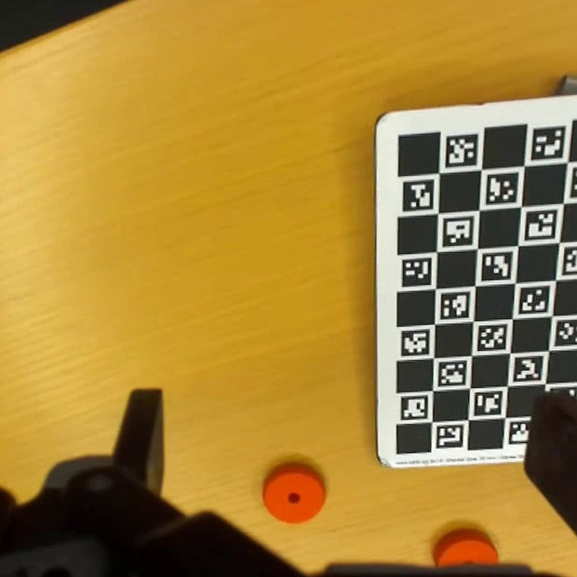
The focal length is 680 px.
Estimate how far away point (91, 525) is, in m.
0.11
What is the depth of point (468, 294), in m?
0.35
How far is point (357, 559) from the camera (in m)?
0.43
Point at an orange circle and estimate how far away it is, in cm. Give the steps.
Location: (293, 489)
Edges: (262, 493), (325, 493)
Span in the image = 325 - 262 = 63 px
True span: about 3.7 cm
Distance = focal length * true span / span in the image = 680 * 3.7 / 63 = 39.9 cm
